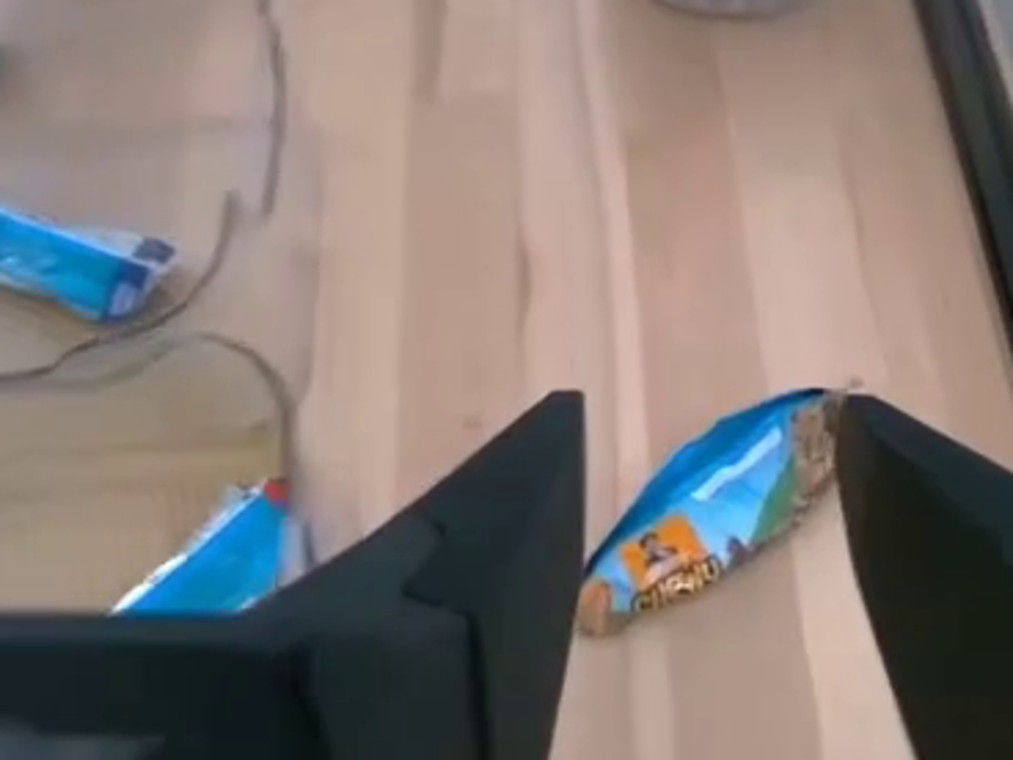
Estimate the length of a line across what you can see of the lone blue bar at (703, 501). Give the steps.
Physical size ≈ 4.4 cm
Opposite edges: (672, 454), (743, 560)
Size in pixels = √((743 − 672)² + (560 − 454)²) = 128 px
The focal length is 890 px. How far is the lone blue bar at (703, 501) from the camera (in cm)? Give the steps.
Depth = focal length × physical size / size in pixels = 890 × 4.4 / 128 = 30.6 cm
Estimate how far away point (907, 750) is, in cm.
29.4
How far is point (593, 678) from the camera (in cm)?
30.0
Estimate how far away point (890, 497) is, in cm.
8.8
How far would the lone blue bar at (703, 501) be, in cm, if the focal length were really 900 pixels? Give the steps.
Depth = focal length × physical size / size in pixels = 900 × 4.4 / 128 = 30.9 cm
